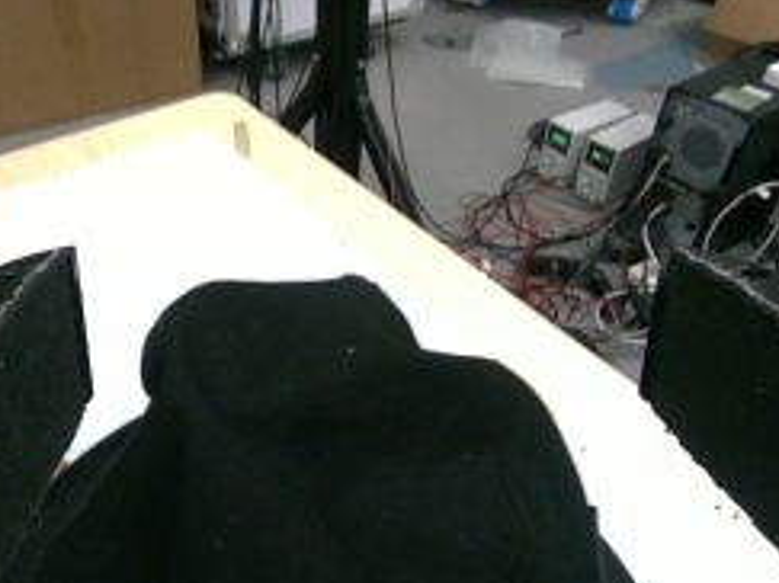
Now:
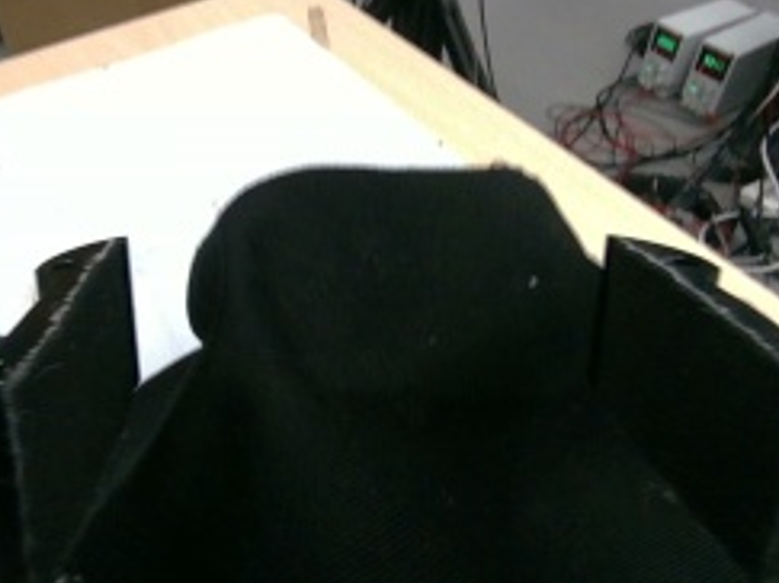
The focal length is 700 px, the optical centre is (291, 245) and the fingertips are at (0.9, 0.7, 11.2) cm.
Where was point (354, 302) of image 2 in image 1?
[243, 367]
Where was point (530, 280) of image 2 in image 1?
[351, 349]
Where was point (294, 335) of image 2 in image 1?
[207, 386]
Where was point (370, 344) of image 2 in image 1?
[251, 391]
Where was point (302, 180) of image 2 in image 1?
[215, 289]
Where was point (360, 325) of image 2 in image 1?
[246, 380]
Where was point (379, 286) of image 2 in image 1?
[260, 354]
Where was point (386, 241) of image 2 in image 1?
[266, 327]
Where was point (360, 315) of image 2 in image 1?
[247, 375]
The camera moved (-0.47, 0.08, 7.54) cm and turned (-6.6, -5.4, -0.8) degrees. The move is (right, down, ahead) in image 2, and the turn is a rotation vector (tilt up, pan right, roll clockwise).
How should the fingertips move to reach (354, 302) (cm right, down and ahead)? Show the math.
Match in image 1: (243, 367)
Lens distortion: small
With the camera's turn undone = (243, 367) rotated by (6.6, 5.4, 0.8) degrees = (308, 285)
Disparity in x = 308 - 354 = -46 px
Pixels from centre = 308 - 291 = 17 px
Depth = (focal length * move right - pixels from centre * move ahead) / disparity = (700 * (-0.47) - 17 * 7.54) / (-46) = (-329 - 128.18) / (-46) = -457.18 / (-46) = 9.9 cm
Right of the camera = (x - centre x) * depth / focal length = (354 - 291) * 9.9 / 700 = 0.9 cm
Down from the camera = (y - centre y) * depth / focal length = (302 - 245) * 9.9 / 700 = 0.8 cm
Offset = (right, down, depth) - fingertips = (0.9, 0.8, 9.9) - (0.9, 0.7, 11.2) = (0.0, 0.1, -1.3) cm
Between the fingers? yes
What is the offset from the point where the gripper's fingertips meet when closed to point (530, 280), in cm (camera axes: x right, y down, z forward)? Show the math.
Match in image 1: (351, 349)
Lens distortion: small
With the camera's turn undone = (351, 349) rotated by (6.6, 5.4, 0.8) degrees = (416, 270)
Disparity in x = 416 - 530 = -114 px
Pixels from centre = 416 - 291 = 125 px
Depth = (focal length * move right - pixels from centre * move ahead) / disparity = (700 * (-0.47) - 125 * 7.54) / (-114) = (-329 - 942.5) / (-114) = -1271.5 / (-114) = 11.2 cm
Right of the camera = (x - centre x) * depth / focal length = (530 - 291) * 11.2 / 700 = 3.8 cm
Down from the camera = (y - centre y) * depth / focal length = (280 - 245) * 11.2 / 700 = 0.6 cm
Offset = (right, down, depth) - fingertips = (3.8, 0.6, 11.2) - (0.9, 0.7, 11.2) = (2.9, -0.1, 0.0) cm
Between the fingers? maybe
